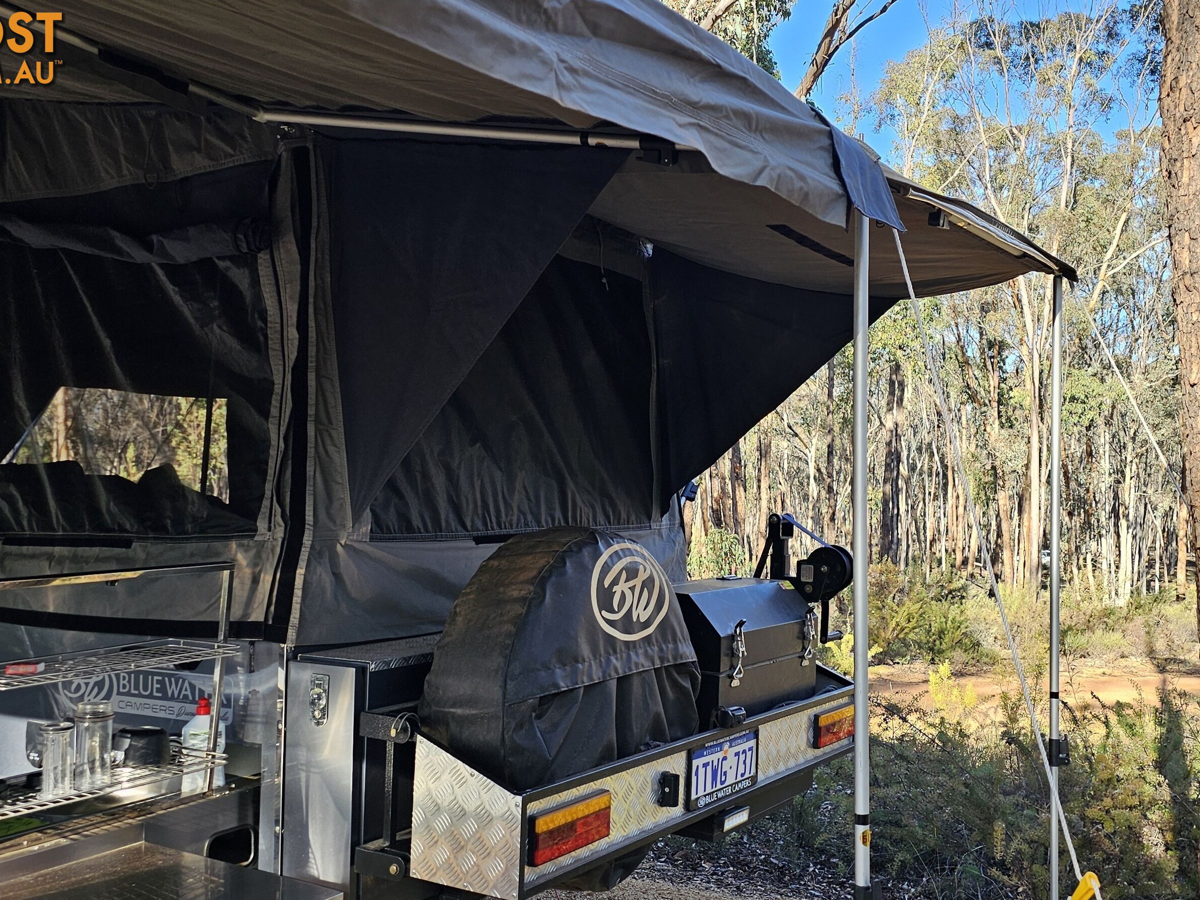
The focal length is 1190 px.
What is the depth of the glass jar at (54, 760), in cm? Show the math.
Endpoints: (54, 722), (54, 798)
True size ≈ 16.9 cm
Size in the image = 798 − 722 = 76 px
Distance = focal length × true size ÷ size in the image = 1190 × 16.9 ÷ 76 = 264.6 cm
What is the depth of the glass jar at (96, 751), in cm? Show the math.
Endpoints: (94, 700), (93, 788)
True size ≈ 20.2 cm
Size in the image = √((94 − 93)² + (788 − 700)²) = 88 px
Distance = focal length × true size ÷ size in the image = 1190 × 20.2 ÷ 88 = 273.2 cm
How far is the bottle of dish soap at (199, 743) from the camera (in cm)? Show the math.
Endpoints: (202, 698), (202, 792)
True size ≈ 22.3 cm
Size in the image = 792 − 698 = 94 px
Distance = focal length × true size ÷ size in the image = 1190 × 22.3 ÷ 94 = 282.3 cm
